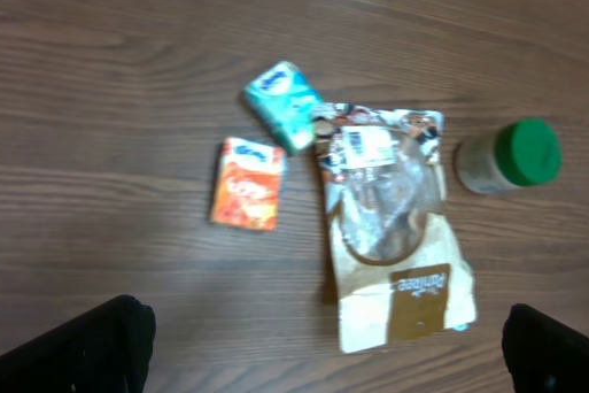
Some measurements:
<question>pointing line of jaws within 2 centimetres of the teal packet near (284,103)</question>
<answer>No.</answer>
<question>pointing line of jaws within 5 centimetres of the orange packet near (247,183)</question>
<answer>No.</answer>
<question>from the fingertips, is the green-lidded jar under 73 centimetres away</question>
<answer>Yes.</answer>
<question>In gripper-forward terms, how far away is the teal packet near (284,103) from the tips? I need it in centimetres.</question>
<answer>26.4 centimetres.</answer>
<question>Is the orange packet near (247,183) beyond where the jaws end up after a 9 centimetres advance along their pointing direction?</question>
<answer>Yes.</answer>
